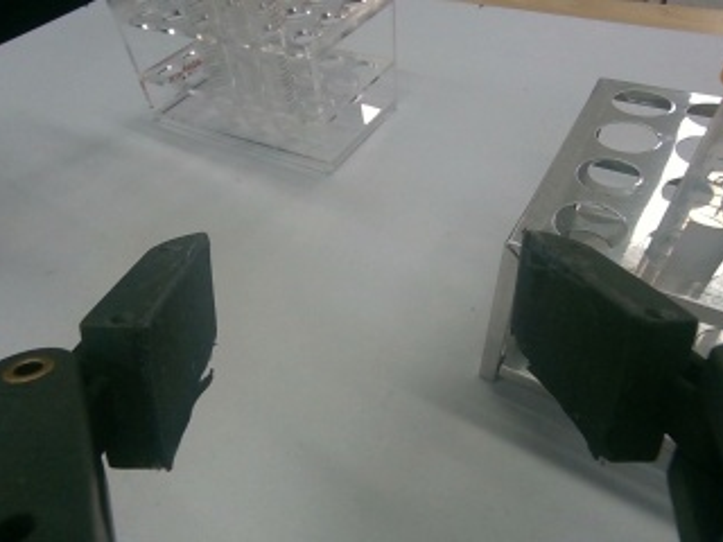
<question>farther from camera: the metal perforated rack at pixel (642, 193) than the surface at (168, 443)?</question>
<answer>yes</answer>
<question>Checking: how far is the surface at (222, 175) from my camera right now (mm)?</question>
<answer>292 mm</answer>
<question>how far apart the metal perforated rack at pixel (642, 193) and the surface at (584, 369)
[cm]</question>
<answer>8.6 cm</answer>
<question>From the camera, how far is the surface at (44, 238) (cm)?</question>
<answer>26.3 cm</answer>
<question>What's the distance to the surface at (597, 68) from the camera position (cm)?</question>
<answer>34.3 cm</answer>
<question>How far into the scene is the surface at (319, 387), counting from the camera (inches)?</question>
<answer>7.6 in</answer>
